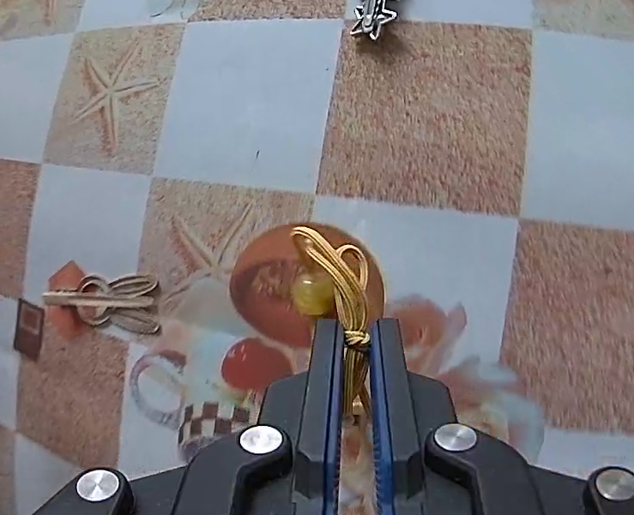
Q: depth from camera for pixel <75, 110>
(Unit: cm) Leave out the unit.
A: 21.0
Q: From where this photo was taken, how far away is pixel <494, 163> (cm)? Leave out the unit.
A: 15.6
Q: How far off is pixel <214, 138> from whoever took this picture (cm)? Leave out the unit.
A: 18.6
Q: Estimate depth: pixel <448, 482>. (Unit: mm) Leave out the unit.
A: 71
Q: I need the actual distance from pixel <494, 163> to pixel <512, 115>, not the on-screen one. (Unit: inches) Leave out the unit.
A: 0.7
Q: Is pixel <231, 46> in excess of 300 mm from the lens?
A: Nope.
